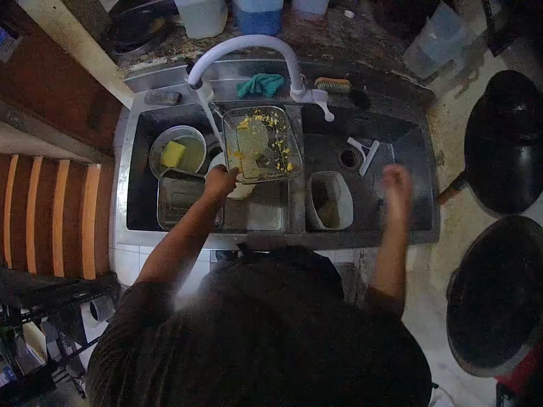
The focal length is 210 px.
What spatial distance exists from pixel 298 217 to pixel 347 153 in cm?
43.2

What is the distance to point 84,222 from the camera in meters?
1.132

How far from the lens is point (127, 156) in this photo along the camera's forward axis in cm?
56.8

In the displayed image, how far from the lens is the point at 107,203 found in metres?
1.350

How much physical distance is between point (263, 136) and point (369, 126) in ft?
1.504

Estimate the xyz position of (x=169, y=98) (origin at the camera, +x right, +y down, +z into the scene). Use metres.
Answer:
(-0.332, -0.355, 0.570)

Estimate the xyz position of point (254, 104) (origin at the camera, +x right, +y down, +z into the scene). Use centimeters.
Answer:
(-5.1, -32.5, 62.4)

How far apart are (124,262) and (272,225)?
4.505ft

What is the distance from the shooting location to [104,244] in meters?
1.270

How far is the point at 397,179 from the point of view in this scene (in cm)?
42.2

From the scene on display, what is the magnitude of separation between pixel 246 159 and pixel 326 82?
38.5 centimetres

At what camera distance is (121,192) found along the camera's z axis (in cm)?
55.5

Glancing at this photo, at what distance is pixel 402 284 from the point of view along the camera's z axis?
0.388m

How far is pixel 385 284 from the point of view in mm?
400

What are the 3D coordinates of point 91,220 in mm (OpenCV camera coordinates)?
(-1372, 122, 1153)

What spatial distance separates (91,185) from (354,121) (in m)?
1.782

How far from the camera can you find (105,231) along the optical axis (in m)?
1.307
